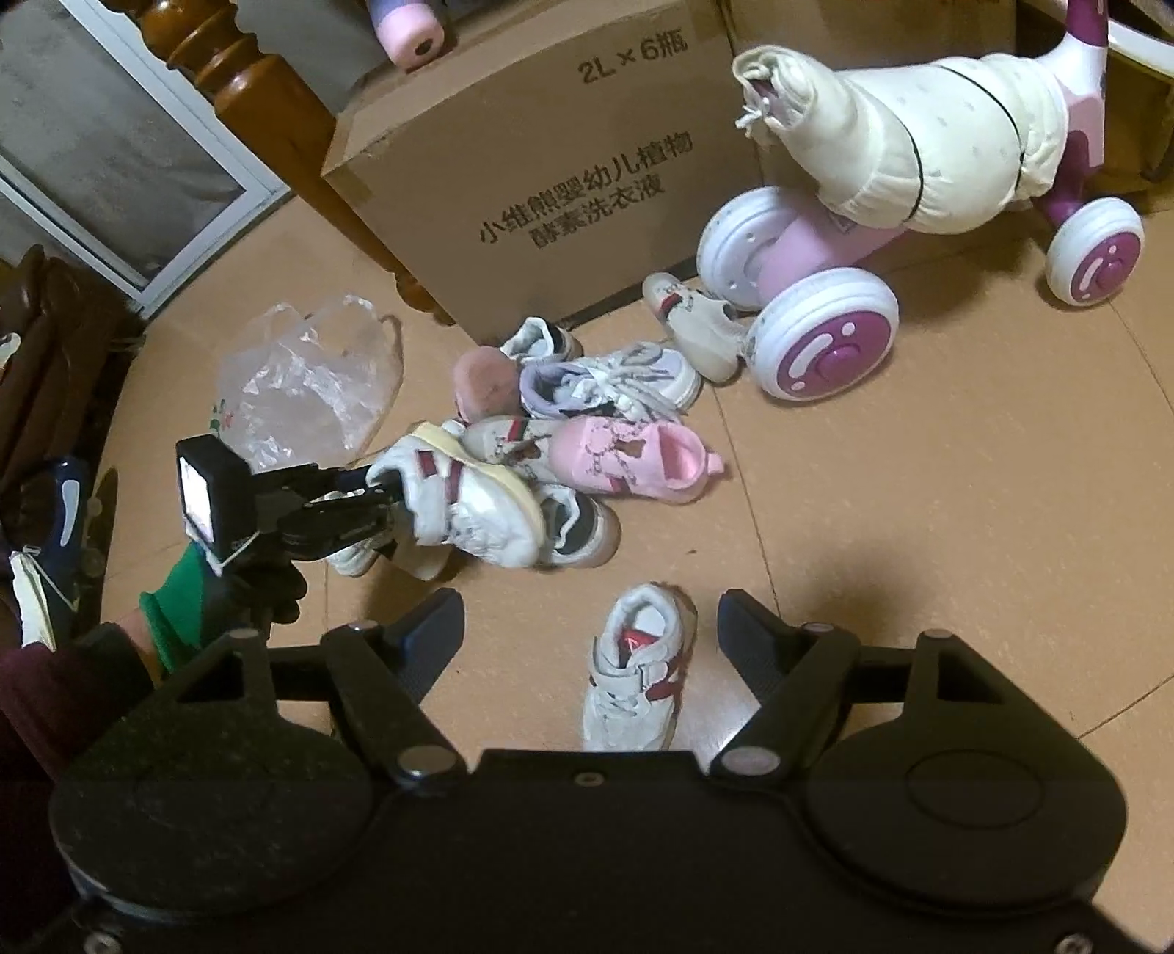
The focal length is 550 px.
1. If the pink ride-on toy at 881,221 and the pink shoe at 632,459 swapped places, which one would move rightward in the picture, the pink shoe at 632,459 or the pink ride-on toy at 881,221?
the pink shoe
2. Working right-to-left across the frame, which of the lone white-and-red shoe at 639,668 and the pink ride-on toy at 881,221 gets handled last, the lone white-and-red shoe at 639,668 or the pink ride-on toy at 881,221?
the lone white-and-red shoe
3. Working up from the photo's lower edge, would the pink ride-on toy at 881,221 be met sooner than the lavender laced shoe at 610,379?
no
